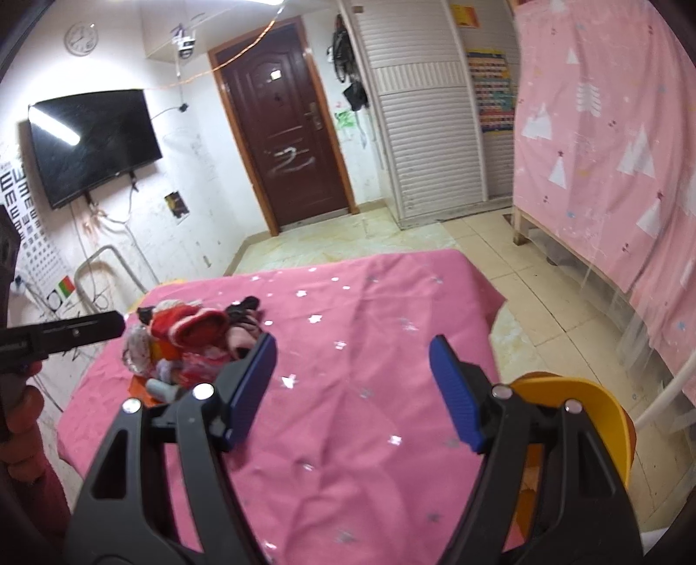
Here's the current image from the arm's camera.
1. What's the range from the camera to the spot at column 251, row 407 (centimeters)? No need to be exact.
~8 centimeters.
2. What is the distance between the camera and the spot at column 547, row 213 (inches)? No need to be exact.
~43 inches.
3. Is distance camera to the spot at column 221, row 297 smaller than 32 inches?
Yes.
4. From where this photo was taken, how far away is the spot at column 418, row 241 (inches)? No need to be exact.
~73 inches.
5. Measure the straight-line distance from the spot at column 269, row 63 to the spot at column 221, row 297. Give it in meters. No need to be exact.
~2.46 meters.
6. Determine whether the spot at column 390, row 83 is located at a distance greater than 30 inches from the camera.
Yes.
